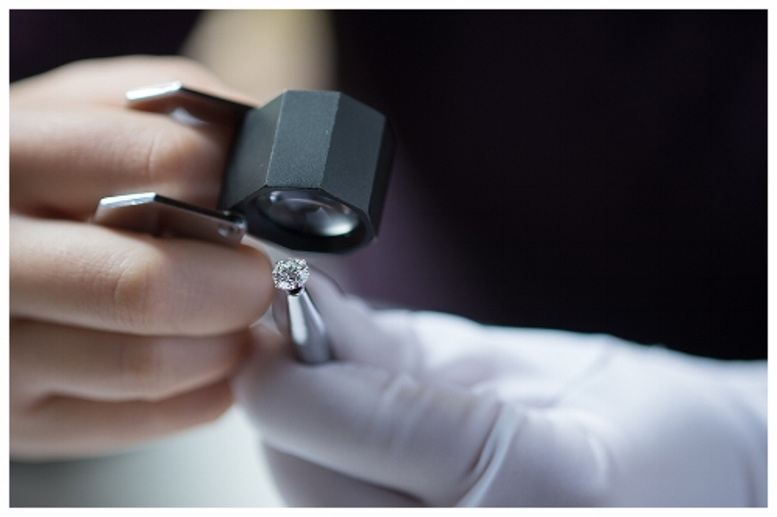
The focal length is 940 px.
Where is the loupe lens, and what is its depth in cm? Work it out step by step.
Location: (308, 213)
Opposite edges: (257, 201), (358, 224)
Apparent span = sqrt((358 - 257)**2 + (224 - 201)**2) = 104 px
Physical span ~ 2.0 cm
Depth = focal length * physical span / apparent span = 940 * 2.0 / 104 = 18.1 cm
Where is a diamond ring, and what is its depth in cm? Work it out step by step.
Location: (299, 312)
Opposite edges: (283, 260), (316, 364)
Apparent span = sqrt((316 - 283)**2 + (364 - 260)**2) = 109 px
Physical span ~ 2.2 cm
Depth = focal length * physical span / apparent span = 940 * 2.2 / 109 = 19.0 cm
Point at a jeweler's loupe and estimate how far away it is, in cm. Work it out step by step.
Location: (275, 173)
Opposite edges: (101, 201), (390, 166)
Apparent span = sqrt((390 - 101)**2 + (201 - 166)**2) = 291 px
Physical span ~ 5.5 cm
Depth = focal length * physical span / apparent span = 940 * 5.5 / 291 = 17.8 cm
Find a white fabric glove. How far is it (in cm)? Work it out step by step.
Location: (501, 418)
Opposite edges: (240, 399), (762, 432)
Apparent span = sqrt((762 - 240)**2 + (432 - 399)**2) = 523 px
Physical span ~ 11.6 cm
Depth = focal length * physical span / apparent span = 940 * 11.6 / 523 = 20.8 cm
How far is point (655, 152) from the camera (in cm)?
30.3
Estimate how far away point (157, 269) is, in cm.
18.5
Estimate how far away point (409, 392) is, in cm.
20.5
